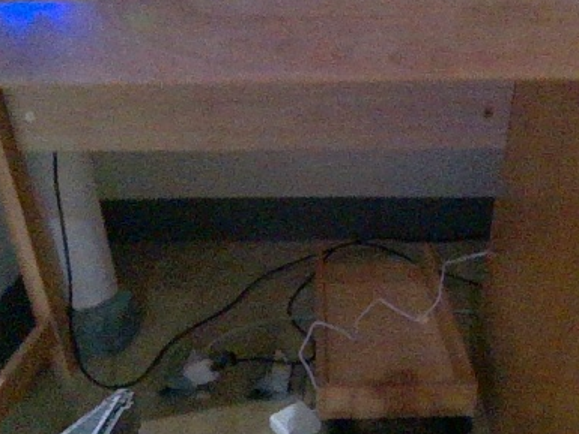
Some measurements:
Prompt: Give me the depth of point column 146, row 337. Roughly is fine.
Response: About 124 centimeters

Prompt: Give me the depth of point column 199, row 397. Roughly is fine.
Response: About 105 centimeters

Prompt: Give me the depth of point column 223, row 388. Roughly is fine.
Response: About 106 centimeters

